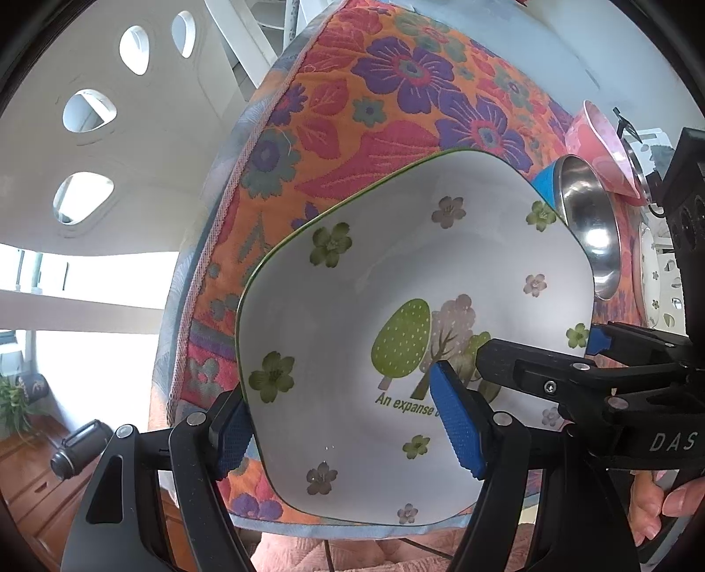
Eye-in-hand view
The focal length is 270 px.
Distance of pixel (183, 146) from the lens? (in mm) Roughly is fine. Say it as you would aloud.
one hundred ninety-three millimetres
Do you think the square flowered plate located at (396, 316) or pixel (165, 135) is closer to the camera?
the square flowered plate located at (396, 316)
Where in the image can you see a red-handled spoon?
not found
